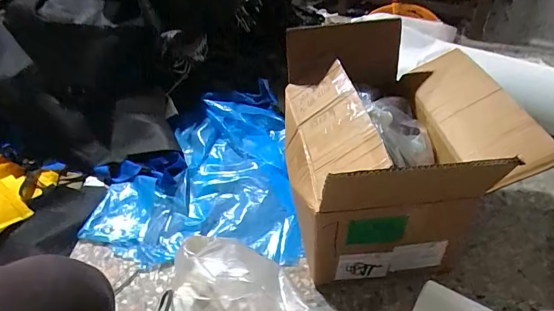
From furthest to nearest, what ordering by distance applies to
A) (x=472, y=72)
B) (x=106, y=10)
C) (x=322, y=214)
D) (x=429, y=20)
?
(x=429, y=20) > (x=106, y=10) > (x=472, y=72) > (x=322, y=214)

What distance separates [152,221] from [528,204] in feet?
2.619

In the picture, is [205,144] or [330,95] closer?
[330,95]

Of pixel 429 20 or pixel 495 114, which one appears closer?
pixel 495 114

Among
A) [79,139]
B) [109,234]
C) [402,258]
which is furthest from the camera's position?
[79,139]

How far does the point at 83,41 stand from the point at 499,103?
39.49 inches

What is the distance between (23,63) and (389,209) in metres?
1.010

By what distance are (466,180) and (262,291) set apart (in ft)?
0.976

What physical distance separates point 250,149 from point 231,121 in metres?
0.108

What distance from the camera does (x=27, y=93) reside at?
1039 millimetres

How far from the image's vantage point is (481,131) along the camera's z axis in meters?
0.663

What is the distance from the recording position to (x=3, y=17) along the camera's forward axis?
1.066 meters

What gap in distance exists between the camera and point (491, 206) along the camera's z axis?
2.731 ft

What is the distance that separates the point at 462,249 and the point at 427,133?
0.758 feet

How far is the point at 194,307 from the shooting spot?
48.2 cm

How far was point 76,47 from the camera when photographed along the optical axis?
104.2cm

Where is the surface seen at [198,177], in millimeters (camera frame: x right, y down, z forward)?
(-185, 51, 919)

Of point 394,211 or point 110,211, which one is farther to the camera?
point 110,211

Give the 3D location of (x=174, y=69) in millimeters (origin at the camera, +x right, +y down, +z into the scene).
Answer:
(-309, -259, 1167)

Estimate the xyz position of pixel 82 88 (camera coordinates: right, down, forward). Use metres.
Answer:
(-0.528, -0.182, 1.058)

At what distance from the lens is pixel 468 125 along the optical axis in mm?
693

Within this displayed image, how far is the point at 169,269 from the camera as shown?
2.409ft

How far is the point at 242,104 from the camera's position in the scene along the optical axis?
1.104 meters
